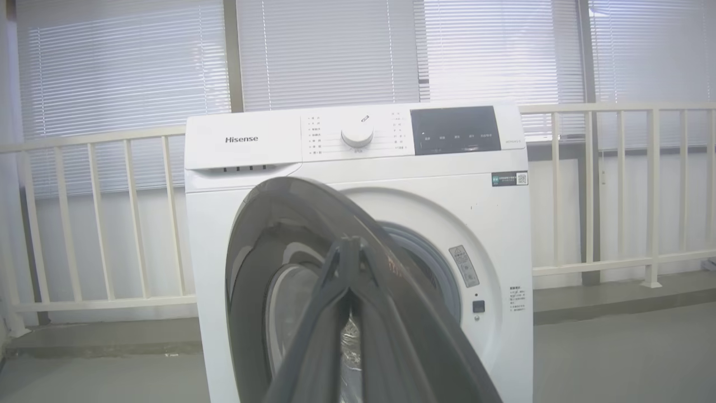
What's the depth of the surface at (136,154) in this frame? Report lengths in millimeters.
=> approx. 1165 mm
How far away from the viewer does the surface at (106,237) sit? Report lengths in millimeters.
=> approx. 1179 mm
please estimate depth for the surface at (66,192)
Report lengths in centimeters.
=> approx. 115.7 cm
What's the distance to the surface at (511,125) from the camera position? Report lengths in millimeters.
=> approx. 504 mm
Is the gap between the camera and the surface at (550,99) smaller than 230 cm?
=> yes
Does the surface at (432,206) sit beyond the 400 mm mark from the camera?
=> yes
